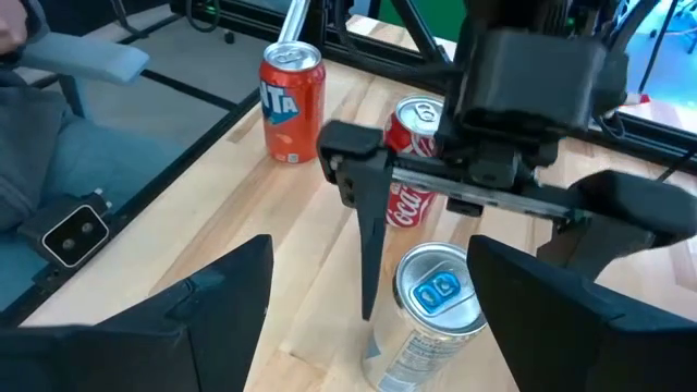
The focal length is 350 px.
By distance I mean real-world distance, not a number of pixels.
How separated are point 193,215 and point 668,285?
482 millimetres

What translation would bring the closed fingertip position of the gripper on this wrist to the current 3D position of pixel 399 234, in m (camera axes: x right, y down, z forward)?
(0.043, 0.025, 0.253)

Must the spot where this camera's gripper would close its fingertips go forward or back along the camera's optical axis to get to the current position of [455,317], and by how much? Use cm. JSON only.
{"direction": "forward", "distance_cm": 6.4}

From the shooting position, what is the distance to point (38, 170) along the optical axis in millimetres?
572

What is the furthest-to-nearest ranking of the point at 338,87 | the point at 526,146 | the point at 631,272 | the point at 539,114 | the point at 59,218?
the point at 338,87
the point at 631,272
the point at 59,218
the point at 526,146
the point at 539,114

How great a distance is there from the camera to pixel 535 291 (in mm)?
76

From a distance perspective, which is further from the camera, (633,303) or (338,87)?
(338,87)

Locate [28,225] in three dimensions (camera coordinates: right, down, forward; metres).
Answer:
(-0.244, 0.027, 0.269)

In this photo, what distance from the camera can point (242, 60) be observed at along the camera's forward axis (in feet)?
7.230

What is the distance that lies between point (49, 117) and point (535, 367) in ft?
2.621

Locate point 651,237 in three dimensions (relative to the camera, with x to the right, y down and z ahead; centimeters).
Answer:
(14.0, 2.1, 16.1)

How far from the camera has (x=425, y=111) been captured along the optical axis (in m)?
0.298

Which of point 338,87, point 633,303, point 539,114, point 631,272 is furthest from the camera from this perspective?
point 338,87

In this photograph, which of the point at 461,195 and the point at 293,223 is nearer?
the point at 461,195

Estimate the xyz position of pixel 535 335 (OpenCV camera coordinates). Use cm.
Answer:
(4.1, 3.1, 7.6)

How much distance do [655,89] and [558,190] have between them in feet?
9.284

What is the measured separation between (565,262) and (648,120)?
498 millimetres

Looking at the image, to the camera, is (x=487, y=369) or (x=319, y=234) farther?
(x=319, y=234)

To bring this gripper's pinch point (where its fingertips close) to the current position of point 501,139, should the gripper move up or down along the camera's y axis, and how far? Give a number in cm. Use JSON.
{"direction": "up", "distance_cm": 4.4}

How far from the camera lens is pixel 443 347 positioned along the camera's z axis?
0.179 meters

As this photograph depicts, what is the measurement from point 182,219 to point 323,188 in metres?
0.148

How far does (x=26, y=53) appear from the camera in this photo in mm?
589

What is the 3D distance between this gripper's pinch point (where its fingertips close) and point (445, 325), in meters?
0.086

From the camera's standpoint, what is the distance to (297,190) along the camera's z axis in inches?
15.32

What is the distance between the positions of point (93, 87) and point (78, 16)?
51.2 centimetres

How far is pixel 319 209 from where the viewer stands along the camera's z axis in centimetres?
37.4

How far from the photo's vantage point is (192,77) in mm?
2027
